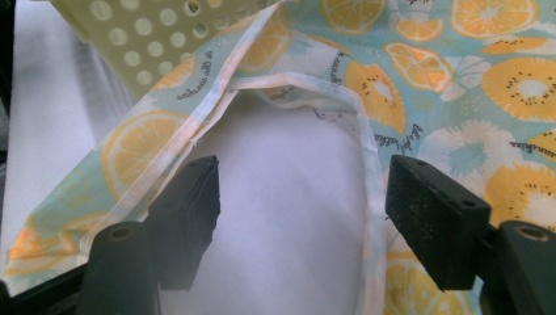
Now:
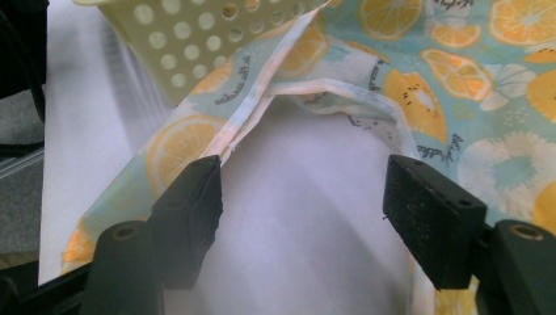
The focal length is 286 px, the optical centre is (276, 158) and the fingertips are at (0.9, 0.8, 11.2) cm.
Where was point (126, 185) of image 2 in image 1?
[79, 182]
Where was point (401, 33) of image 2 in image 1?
[366, 27]
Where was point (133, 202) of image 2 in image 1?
[86, 199]
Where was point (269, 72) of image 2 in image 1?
[231, 67]
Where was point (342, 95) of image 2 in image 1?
[305, 88]
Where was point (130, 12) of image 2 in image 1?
[86, 8]
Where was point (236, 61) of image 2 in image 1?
[198, 56]
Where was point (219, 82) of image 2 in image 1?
[182, 77]
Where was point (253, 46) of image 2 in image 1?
[215, 41]
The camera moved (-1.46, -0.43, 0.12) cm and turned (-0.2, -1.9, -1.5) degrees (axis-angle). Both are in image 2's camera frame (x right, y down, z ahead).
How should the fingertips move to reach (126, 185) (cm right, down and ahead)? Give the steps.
In image 1: (79, 182)
Lens distortion: small
With the camera's turn undone = (79, 182) rotated by (0.2, 1.9, 1.5) degrees = (92, 176)
Shift in x = 92 - 126 = -34 px
Pixels from centre = 92 - 276 = -184 px
Depth = (focal length × move right - pixels from centre × move ahead) / shift = (286 × (-1.46) - (-184) × 0.12) / (-34) = (-417.56 - (-22.08)) / (-34) = -395.48 / (-34) = 11.6 cm
Right of the camera = (x - centre x) × depth / focal length = (126 - 276) × 11.6 / 286 = -6.1 cm
Down from the camera = (y - centre y) × depth / focal length = (185 - 158) × 11.6 / 286 = 1.1 cm
Offset = (right, down, depth) - fingertips = (-6.1, 1.1, 11.6) - (0.9, 0.8, 11.2) = (-7.0, 0.3, 0.4) cm
Would closing now pinch that exact spot? no
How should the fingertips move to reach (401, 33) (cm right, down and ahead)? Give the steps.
In image 1: (366, 27)
Lens distortion: small
With the camera's turn undone = (366, 27) rotated by (0.2, 1.9, 1.5) degrees = (380, 27)
Shift in x = 380 - 401 = -21 px
Pixels from centre = 380 - 276 = 104 px
Depth = (focal length × move right - pixels from centre × move ahead) / shift = (286 × (-1.46) - 104 × 0.12) / (-21) = (-417.56 - 12.48) / (-21) = -430.04 / (-21) = 20.5 cm
Right of the camera = (x - centre x) × depth / focal length = (401 - 276) × 20.5 / 286 = 9.0 cm
Down from the camera = (y - centre y) × depth / focal length = (33 - 158) × 20.5 / 286 = -9.0 cm
Offset = (right, down, depth) - fingertips = (9.0, -9.0, 20.5) - (0.9, 0.8, 11.2) = (8.1, -9.8, 9.3) cm
Would closing now pinch that exact spot? no
